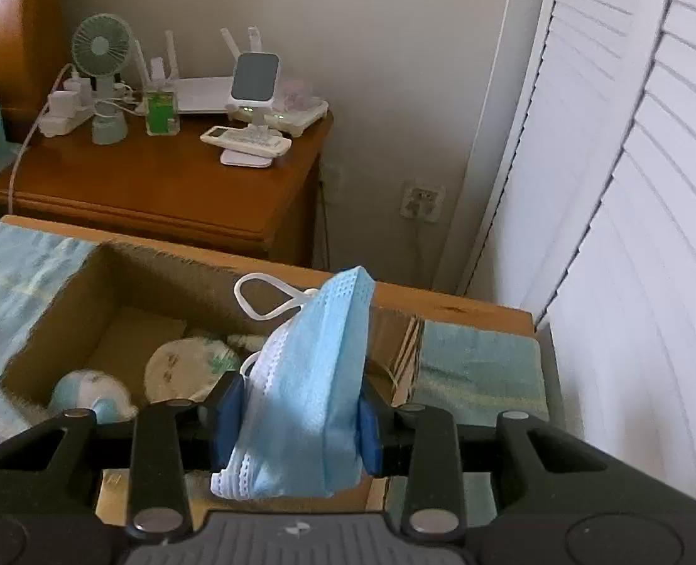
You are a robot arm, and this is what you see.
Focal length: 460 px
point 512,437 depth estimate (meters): 0.081
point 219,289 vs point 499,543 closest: point 499,543
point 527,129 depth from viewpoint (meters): 0.706
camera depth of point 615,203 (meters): 0.317
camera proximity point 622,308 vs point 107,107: point 622,308
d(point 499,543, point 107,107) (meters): 0.787
